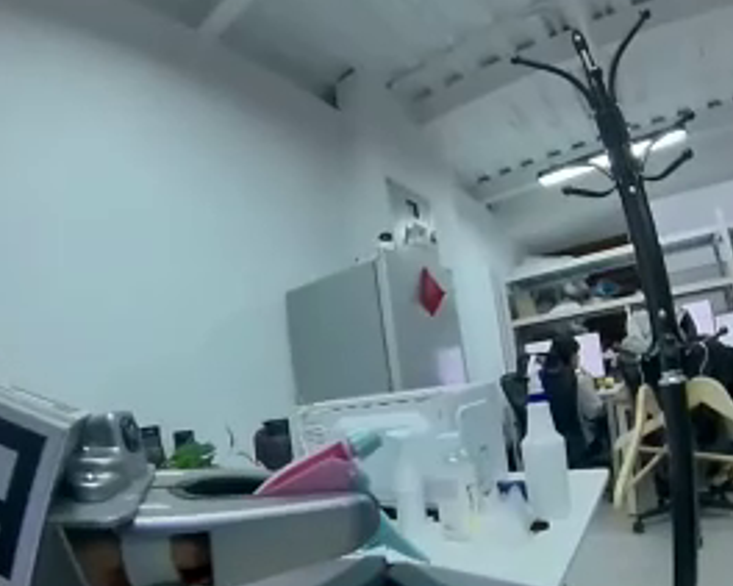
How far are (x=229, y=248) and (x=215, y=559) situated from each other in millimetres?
1560

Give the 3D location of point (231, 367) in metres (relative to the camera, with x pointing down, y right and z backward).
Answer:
(0.264, -0.490, -1.464)

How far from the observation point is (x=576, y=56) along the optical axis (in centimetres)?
209.6

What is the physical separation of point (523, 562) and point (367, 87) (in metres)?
2.47

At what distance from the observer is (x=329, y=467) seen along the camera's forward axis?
0.568 feet

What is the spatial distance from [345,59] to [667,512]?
3190 millimetres

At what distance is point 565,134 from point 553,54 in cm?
128.9

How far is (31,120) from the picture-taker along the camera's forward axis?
1107mm

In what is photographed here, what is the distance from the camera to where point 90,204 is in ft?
3.97

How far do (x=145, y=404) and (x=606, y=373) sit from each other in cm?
308.2

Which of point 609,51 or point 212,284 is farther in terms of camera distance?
point 609,51

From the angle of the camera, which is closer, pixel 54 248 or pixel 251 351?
pixel 54 248

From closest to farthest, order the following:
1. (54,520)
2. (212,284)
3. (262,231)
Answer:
1. (54,520)
2. (212,284)
3. (262,231)

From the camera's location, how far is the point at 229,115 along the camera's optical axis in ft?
5.77

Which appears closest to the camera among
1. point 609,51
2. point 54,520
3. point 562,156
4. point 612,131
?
point 54,520

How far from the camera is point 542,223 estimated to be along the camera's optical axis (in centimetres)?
413.2

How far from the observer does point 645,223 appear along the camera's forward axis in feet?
2.31

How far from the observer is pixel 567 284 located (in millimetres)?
3748

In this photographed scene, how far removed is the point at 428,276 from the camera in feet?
5.26

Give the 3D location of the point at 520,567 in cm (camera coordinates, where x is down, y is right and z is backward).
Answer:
(36.2, 20.6, -46.4)

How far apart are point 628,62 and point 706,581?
2.93 metres

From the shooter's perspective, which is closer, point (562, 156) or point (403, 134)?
point (403, 134)

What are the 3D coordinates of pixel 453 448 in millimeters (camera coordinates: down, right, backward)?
(253, 144, -644)
